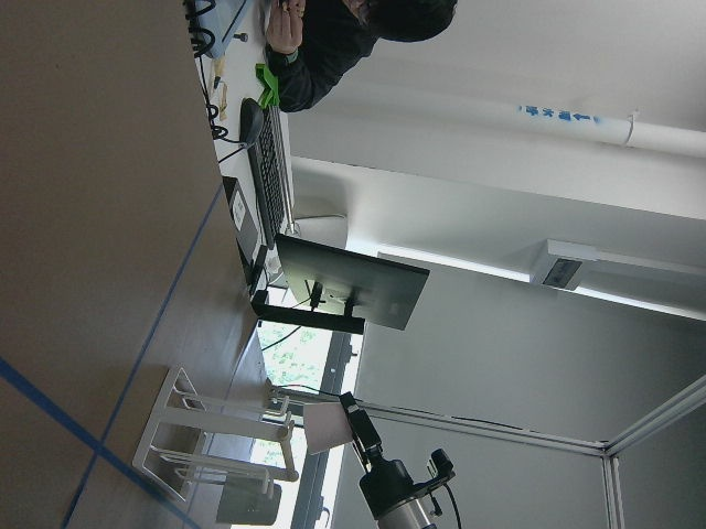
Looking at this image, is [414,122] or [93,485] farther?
[414,122]

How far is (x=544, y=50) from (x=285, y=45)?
1.80 metres

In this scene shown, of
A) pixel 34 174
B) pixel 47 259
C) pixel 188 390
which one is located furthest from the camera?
pixel 188 390

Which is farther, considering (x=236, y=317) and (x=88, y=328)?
(x=236, y=317)

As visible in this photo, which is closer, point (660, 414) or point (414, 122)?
point (660, 414)

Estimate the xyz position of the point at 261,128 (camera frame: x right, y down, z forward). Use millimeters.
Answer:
(-205, -312, 1150)

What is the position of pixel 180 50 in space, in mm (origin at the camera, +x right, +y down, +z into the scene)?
(-189, -238, 560)

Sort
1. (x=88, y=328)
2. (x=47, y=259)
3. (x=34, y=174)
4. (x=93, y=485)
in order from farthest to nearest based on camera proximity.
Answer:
(x=93, y=485), (x=88, y=328), (x=47, y=259), (x=34, y=174)

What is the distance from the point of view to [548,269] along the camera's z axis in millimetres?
2608

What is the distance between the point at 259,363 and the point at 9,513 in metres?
0.81

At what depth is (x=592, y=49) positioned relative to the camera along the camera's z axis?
243.0 centimetres

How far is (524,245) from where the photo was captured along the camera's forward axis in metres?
2.64

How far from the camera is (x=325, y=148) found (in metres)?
2.42

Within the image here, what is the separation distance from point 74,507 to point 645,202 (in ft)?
8.08

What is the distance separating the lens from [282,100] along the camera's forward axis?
133.4 cm

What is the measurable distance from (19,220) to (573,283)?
269.0cm

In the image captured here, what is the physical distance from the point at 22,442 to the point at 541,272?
2.57 m

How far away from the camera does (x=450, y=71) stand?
8.709ft

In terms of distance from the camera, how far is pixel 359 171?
2394 millimetres

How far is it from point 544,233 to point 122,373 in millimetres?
2324

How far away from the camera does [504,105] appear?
239.7cm

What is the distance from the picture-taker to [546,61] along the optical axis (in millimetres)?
2524

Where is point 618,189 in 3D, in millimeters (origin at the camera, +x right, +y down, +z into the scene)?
(1209, -359, 2340)
